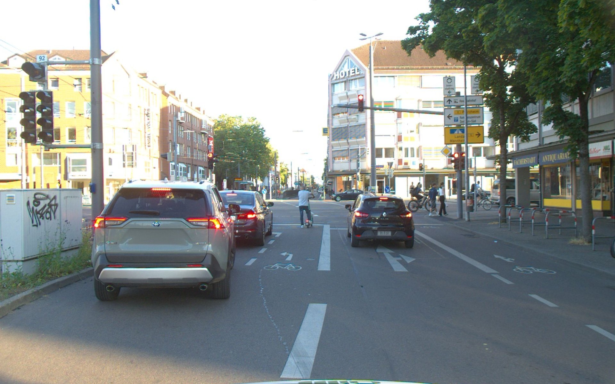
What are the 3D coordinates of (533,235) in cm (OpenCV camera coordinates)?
(697, 141, 1631)

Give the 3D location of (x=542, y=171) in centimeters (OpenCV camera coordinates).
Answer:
(1219, -91, 2745)

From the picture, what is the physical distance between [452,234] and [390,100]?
173ft

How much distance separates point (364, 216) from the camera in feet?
45.9

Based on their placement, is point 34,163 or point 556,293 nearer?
point 556,293

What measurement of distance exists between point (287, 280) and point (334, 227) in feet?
39.1

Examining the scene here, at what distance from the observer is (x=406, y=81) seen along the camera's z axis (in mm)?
69105

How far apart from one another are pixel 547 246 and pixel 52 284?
38.4 feet

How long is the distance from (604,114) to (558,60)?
9.14 meters

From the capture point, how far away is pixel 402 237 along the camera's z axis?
45.4 feet

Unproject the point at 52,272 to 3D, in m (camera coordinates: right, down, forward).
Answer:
(-4.42, 1.36, 8.81)

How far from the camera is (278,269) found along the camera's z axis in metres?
10.4

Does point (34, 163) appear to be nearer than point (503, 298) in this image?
No

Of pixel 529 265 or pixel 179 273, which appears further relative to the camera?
pixel 529 265

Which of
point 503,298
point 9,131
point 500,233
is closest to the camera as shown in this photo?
point 503,298

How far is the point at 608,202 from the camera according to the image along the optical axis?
70.5ft

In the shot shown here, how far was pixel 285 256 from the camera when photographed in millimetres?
12292

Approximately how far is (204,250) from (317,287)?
248cm

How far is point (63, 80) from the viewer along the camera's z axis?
68420 mm

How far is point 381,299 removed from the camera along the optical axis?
24.9 feet

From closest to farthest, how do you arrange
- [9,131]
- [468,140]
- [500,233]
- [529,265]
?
[529,265] < [500,233] < [468,140] < [9,131]

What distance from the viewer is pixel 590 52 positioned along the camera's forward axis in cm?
1023

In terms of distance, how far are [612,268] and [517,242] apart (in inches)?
191
